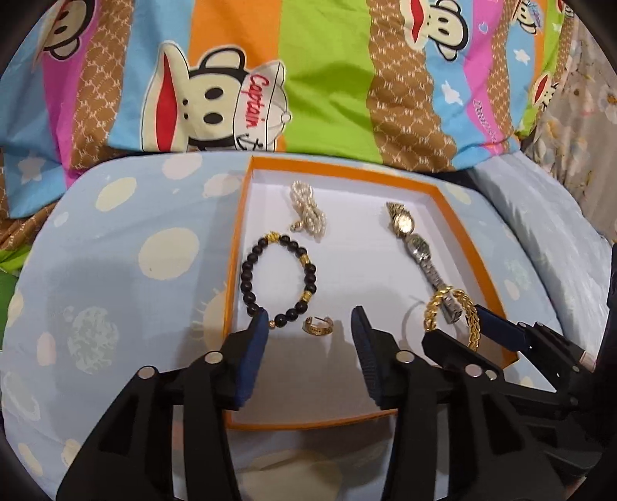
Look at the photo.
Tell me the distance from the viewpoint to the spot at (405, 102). 12.6 inches
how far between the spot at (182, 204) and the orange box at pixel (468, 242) 10.6 inches
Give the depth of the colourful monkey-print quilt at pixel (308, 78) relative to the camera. 10.9 inches
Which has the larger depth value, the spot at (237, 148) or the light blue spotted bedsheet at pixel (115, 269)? the spot at (237, 148)
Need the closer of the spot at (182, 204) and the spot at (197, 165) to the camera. the spot at (182, 204)
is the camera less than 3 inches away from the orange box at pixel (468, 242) nope
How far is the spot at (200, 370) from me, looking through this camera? 2.6 inches
